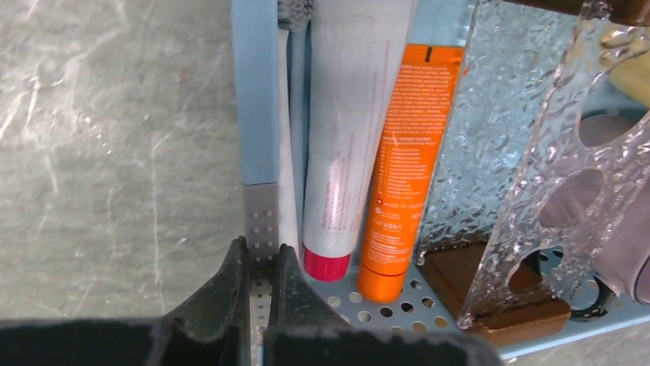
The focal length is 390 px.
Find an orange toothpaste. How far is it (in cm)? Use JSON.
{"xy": [426, 82], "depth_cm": 17.2}
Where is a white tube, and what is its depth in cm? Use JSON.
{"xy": [362, 14], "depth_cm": 14.4}
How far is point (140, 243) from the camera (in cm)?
22.1
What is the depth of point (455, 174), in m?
0.22
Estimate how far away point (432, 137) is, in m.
0.18
